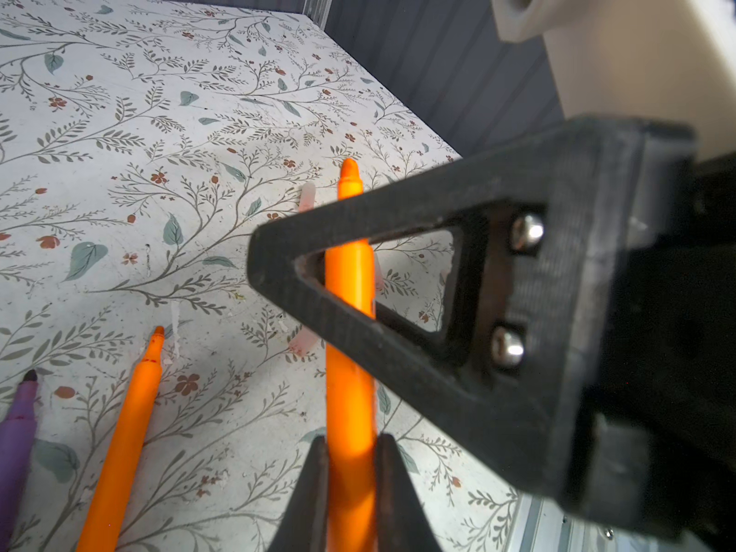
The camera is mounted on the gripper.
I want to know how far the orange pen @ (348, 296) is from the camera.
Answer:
about 81 mm
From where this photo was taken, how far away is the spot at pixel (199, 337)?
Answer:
about 216 mm
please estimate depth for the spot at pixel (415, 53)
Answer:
about 613 mm
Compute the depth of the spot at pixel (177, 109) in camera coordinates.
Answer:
about 327 mm
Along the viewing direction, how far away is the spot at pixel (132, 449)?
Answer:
about 161 mm
